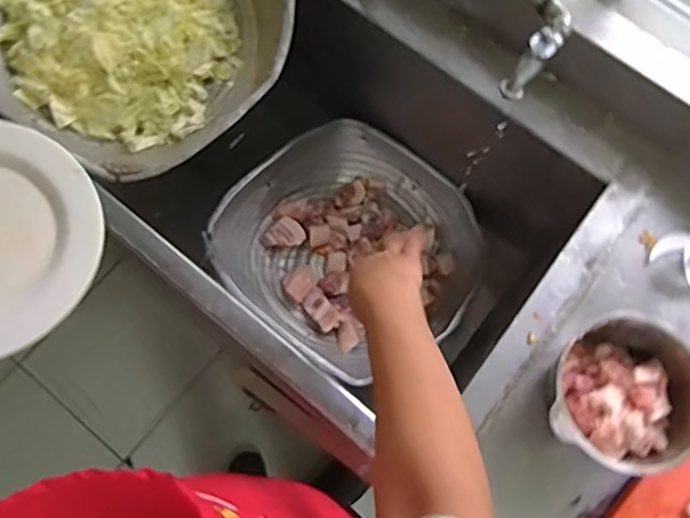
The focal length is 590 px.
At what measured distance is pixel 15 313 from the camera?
1.805ft

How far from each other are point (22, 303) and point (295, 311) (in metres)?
0.615

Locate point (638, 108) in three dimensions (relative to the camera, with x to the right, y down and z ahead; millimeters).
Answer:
(410, -209, 812)

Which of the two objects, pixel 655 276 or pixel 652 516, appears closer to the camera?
pixel 652 516

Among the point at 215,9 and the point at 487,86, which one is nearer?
the point at 487,86

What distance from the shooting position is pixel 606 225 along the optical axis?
80.2cm

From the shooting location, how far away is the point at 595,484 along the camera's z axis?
718mm

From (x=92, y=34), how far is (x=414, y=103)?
0.575 meters

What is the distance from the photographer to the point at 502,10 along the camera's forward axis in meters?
0.847

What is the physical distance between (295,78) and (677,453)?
884 millimetres

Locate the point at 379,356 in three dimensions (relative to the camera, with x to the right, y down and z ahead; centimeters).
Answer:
(3.1, 8.8, 53.3)

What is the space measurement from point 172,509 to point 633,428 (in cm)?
56.3

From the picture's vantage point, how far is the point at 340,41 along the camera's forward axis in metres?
1.102

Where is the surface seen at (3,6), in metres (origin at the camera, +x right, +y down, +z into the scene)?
(-0.522, -0.386, 0.912)

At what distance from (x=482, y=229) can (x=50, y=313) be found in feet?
2.978

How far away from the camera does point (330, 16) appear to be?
1.067 metres

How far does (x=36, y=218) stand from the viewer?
58.0 cm

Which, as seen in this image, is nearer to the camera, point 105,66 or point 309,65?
point 105,66

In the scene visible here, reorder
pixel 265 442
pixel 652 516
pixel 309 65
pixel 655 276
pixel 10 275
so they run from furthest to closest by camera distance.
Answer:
1. pixel 265 442
2. pixel 309 65
3. pixel 655 276
4. pixel 652 516
5. pixel 10 275

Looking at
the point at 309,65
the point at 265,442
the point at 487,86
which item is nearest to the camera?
the point at 487,86

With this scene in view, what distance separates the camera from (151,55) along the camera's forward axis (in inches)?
36.66

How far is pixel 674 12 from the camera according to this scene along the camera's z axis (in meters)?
0.813

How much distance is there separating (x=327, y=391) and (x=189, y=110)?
1.720ft
